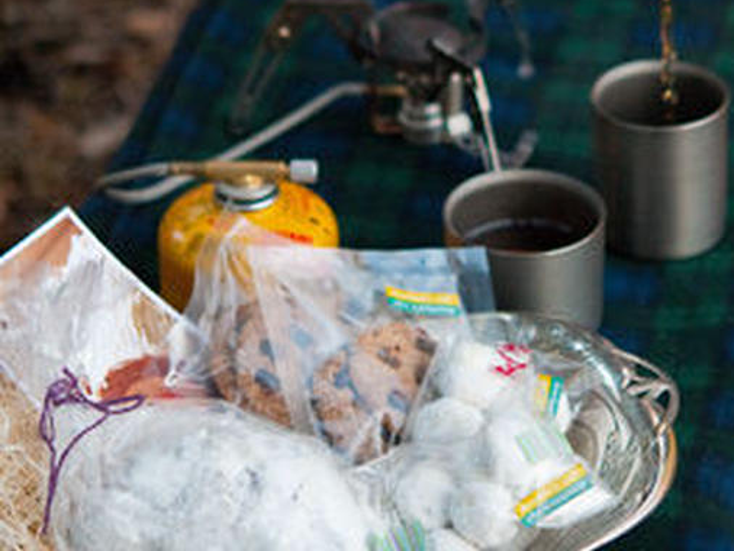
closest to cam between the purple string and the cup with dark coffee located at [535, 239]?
purple string
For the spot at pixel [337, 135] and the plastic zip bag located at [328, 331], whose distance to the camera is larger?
spot at pixel [337, 135]
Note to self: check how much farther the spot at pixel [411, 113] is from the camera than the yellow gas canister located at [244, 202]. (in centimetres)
22.3
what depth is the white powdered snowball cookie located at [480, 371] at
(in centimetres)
99.5
